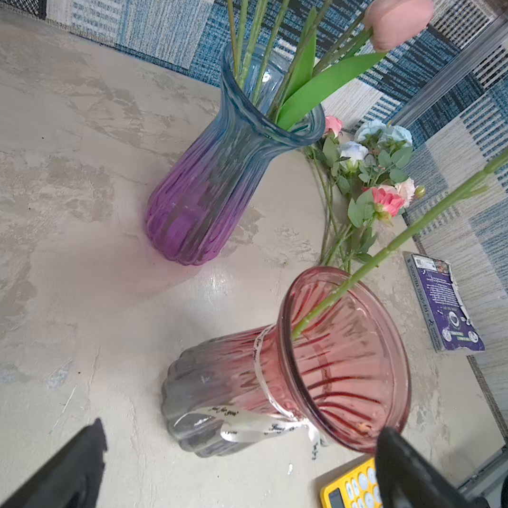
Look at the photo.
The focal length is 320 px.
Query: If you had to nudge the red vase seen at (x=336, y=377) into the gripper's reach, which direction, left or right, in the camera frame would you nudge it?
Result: left
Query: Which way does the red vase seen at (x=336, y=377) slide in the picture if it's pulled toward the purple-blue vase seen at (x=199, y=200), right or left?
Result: left
